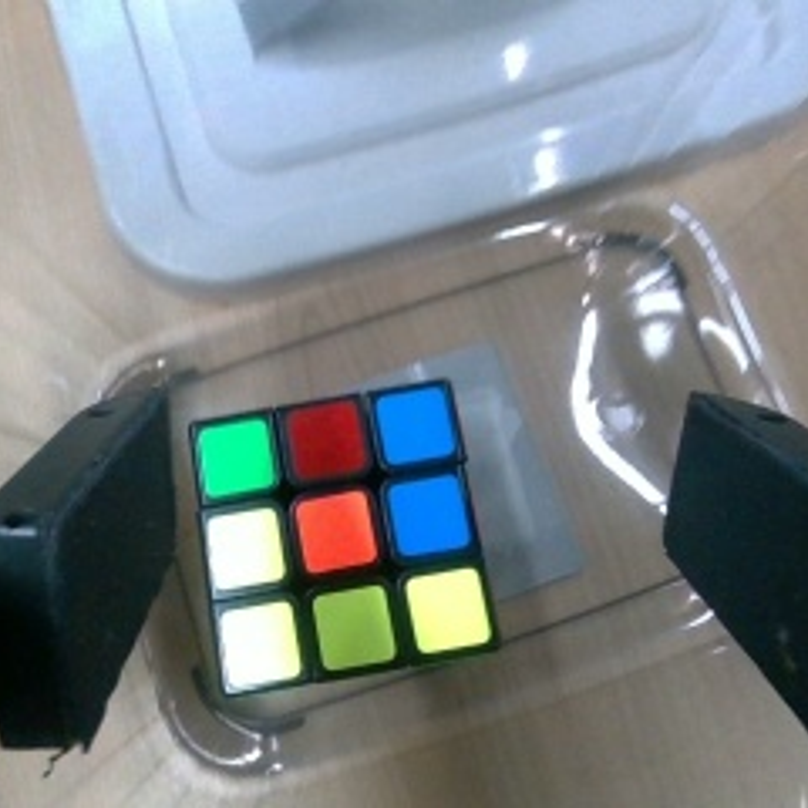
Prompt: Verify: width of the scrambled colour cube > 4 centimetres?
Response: yes

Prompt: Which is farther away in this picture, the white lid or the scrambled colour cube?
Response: white lid

